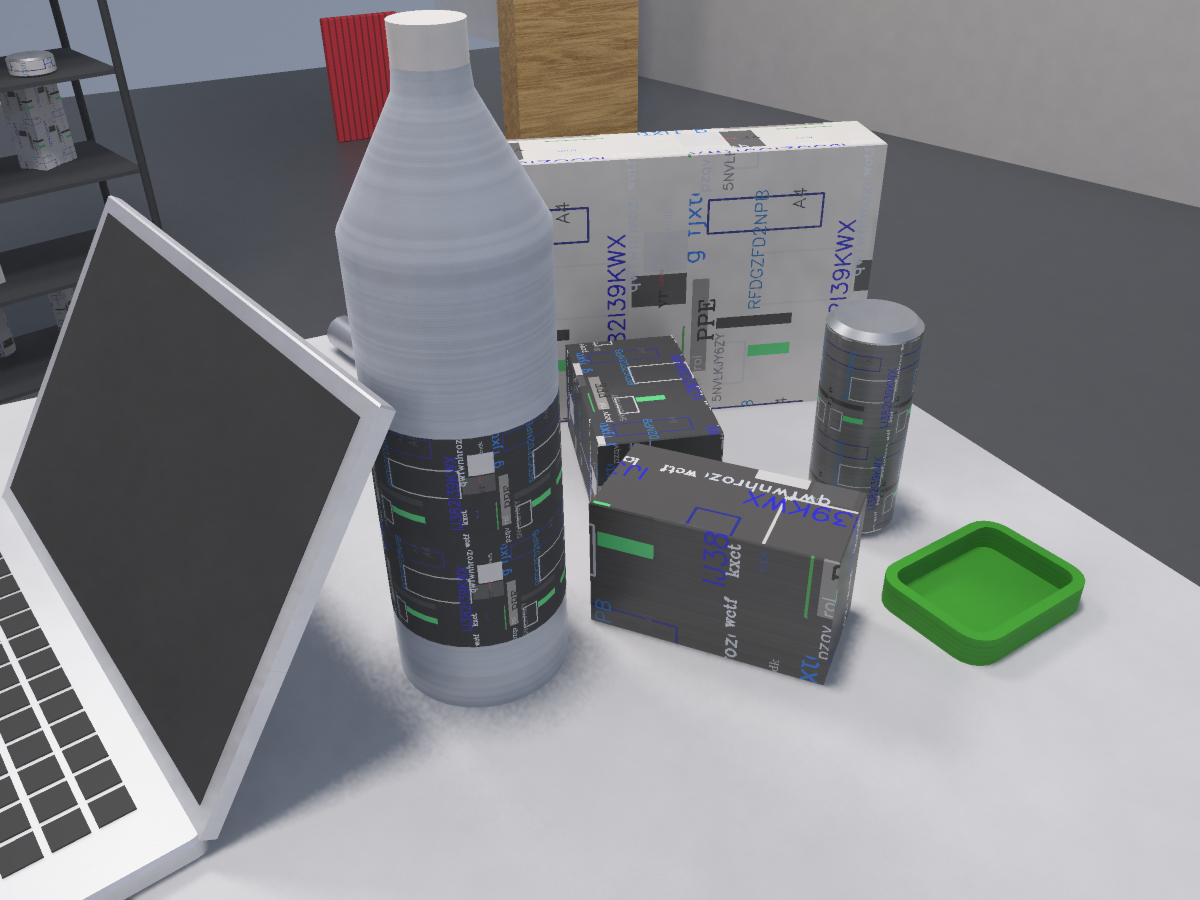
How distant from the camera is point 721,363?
2.427 feet

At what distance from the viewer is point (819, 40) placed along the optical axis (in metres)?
3.843

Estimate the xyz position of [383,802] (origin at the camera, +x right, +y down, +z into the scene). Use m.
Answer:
(-0.097, 0.157, 0.469)

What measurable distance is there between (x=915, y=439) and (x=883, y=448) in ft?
0.458

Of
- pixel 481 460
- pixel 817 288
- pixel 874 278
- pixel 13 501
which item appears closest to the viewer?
pixel 481 460

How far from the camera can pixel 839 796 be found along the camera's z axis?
0.469 meters

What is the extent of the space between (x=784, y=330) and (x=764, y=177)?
0.368ft

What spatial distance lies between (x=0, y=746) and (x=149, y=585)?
0.095 metres

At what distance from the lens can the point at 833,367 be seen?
581 millimetres

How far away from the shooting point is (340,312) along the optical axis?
2.545 m

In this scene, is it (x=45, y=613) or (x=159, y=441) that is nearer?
(x=159, y=441)

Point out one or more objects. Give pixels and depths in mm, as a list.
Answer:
- can (866,401): 578 mm
- tray (982,591): 581 mm

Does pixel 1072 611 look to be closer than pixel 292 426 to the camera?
No

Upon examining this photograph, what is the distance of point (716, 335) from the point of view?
2.386ft

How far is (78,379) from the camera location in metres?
0.605

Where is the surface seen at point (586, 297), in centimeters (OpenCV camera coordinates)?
(-0.9, -10.1, 69.7)

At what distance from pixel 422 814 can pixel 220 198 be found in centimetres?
315.7

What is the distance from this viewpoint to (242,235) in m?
2.993
